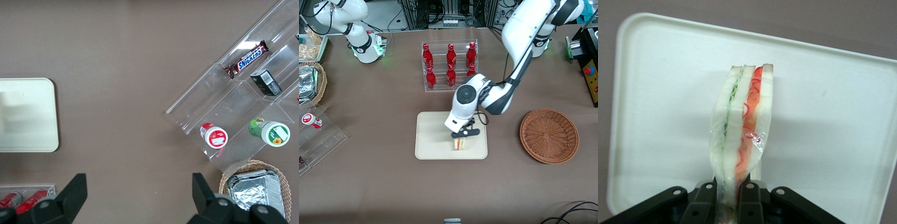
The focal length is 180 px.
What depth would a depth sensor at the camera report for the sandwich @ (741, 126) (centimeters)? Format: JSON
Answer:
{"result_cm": 12.9}
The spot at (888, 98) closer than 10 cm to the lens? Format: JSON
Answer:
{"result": false}
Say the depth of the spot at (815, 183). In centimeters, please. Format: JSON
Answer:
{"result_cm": 26.5}
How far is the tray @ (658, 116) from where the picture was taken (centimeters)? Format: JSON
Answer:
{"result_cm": 23.3}
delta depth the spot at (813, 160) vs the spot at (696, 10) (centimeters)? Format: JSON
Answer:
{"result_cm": 3.9}
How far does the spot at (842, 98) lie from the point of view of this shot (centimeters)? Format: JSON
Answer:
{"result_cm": 25.3}
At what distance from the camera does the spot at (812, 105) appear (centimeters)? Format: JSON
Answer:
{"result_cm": 24.9}
